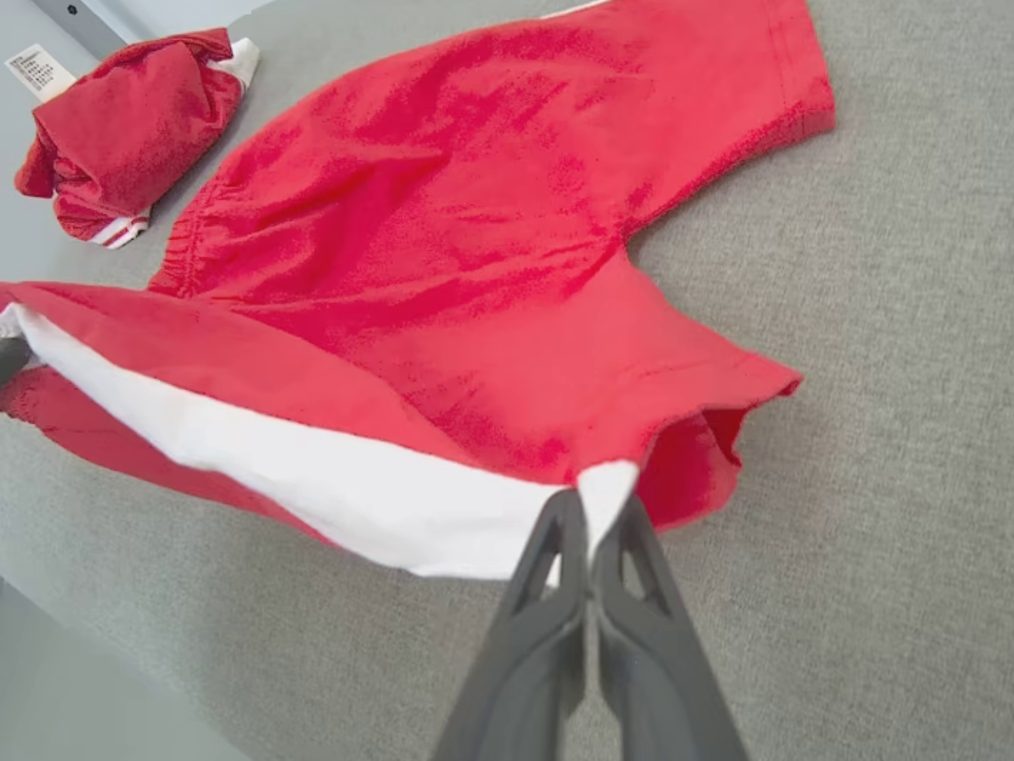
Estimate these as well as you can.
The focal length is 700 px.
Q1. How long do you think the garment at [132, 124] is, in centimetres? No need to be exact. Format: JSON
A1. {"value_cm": 15}

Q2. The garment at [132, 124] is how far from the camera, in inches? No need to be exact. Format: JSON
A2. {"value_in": 16}

